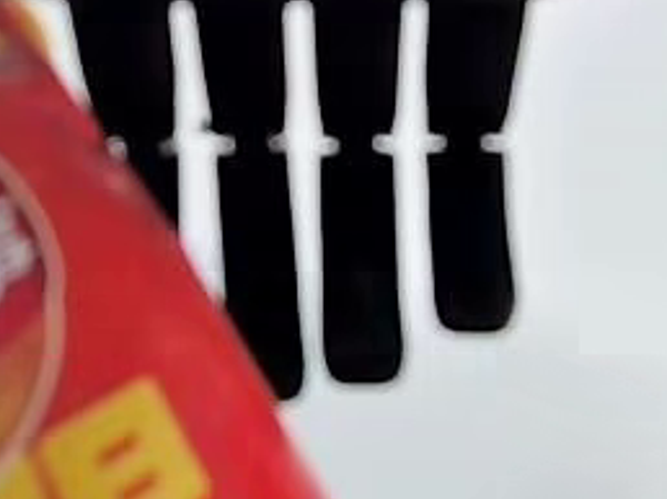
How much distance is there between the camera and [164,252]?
0.298ft

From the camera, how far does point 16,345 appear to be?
0.273ft

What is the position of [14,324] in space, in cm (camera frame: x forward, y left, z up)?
(8.3, 3.4, -0.8)

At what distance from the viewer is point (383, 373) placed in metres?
0.132

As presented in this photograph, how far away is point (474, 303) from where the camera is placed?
0.409ft

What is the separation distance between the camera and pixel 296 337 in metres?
0.127

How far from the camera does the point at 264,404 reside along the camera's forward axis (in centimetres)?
9.5

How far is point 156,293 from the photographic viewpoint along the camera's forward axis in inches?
3.49

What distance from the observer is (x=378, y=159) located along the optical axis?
12.0 cm

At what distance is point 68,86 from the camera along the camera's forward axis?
91 mm
